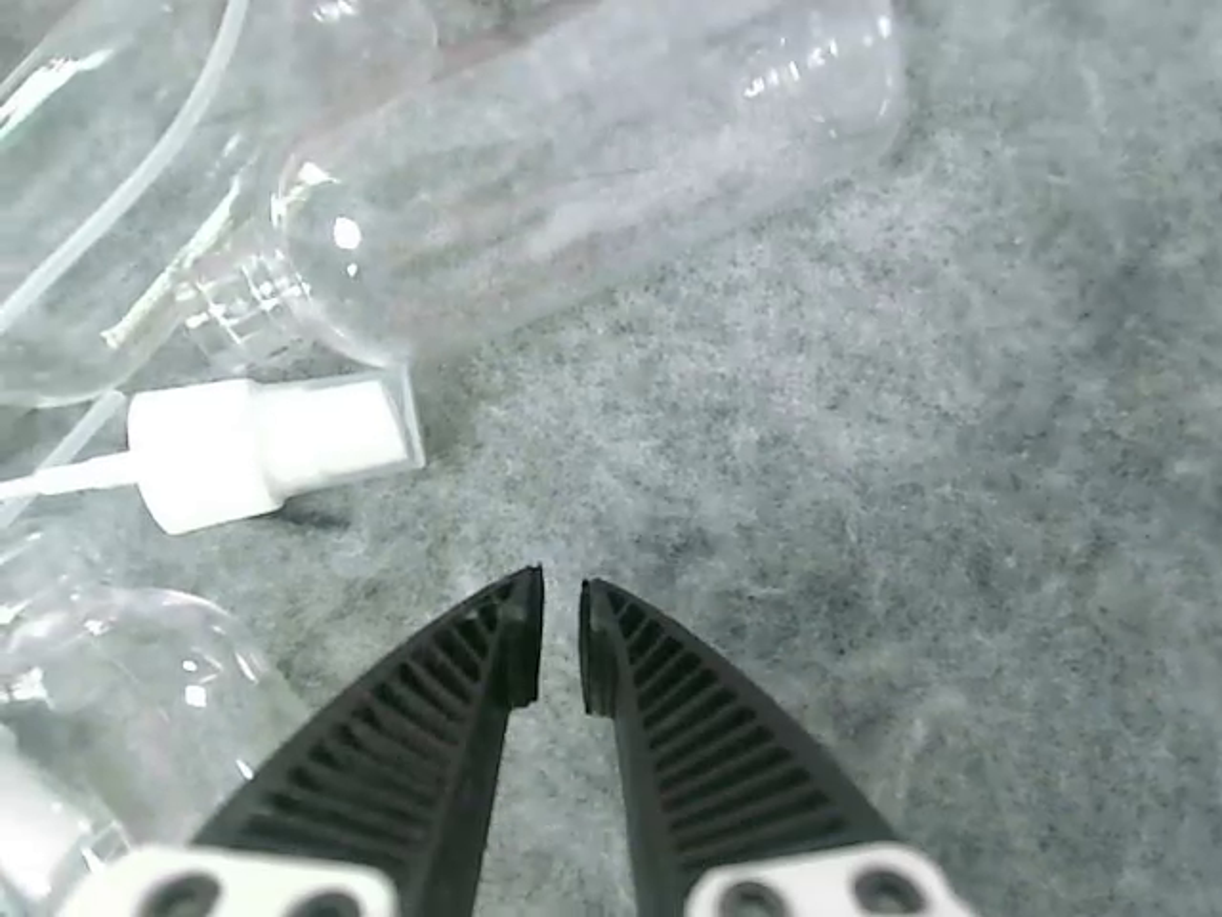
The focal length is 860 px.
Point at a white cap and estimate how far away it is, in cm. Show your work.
Position in the image: (218, 453)
Edge pixels: (199, 387), (219, 525)
Apparent size = sqrt((219 - 199)^2 + (525 - 387)^2) = 139 px
Actual size: about 2.3 cm
Depth = focal length * actual size / apparent size = 860 * 2.3 / 139 = 14.2 cm
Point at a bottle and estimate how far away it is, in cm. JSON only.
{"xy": [596, 138], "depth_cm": 16.6}
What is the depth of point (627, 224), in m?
0.162
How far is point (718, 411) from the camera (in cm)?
15.3
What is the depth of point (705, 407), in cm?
15.4
